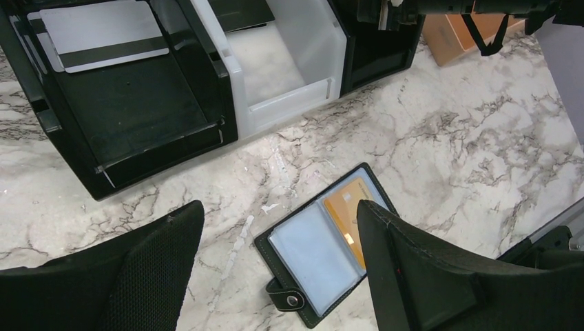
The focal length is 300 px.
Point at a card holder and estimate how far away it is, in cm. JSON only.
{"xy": [288, 296], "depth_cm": 25.3}
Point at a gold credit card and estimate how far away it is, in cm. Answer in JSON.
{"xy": [341, 203], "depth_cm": 32.0}
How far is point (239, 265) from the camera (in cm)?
27.6
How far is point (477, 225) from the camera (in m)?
0.408
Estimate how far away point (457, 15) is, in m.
0.436
